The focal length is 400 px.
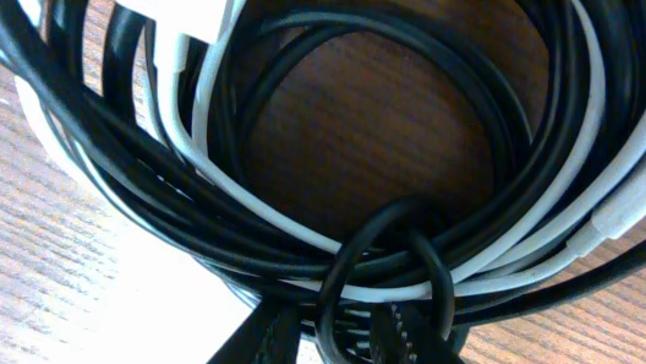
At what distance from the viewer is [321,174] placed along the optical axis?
0.101 metres

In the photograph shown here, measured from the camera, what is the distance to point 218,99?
0.288 feet

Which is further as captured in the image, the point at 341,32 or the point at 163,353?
the point at 163,353

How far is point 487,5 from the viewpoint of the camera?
0.290 ft

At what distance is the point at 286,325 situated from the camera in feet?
0.279

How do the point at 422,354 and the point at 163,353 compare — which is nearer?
the point at 422,354

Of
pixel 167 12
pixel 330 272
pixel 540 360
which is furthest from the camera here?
pixel 540 360

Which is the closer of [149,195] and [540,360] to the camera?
[149,195]

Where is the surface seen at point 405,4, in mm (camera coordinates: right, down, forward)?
(19, -40, 89)

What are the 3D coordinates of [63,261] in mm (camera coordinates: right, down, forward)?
(-70, 21, 109)

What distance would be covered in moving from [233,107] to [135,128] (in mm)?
22

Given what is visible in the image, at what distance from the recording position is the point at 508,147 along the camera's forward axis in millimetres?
93

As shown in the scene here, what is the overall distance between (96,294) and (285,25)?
0.089 m

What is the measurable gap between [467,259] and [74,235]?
10.0 centimetres

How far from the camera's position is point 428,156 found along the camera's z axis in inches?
3.89

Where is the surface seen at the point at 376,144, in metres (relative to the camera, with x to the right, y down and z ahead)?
(0.013, -0.009, 0.098)

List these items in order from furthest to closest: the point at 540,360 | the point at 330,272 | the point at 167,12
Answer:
1. the point at 540,360
2. the point at 330,272
3. the point at 167,12

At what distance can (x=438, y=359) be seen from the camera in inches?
2.51

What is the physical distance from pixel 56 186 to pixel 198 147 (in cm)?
4.6

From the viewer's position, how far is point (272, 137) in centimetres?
9.8

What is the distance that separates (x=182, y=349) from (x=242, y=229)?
53mm

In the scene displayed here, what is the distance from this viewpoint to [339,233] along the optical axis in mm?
105
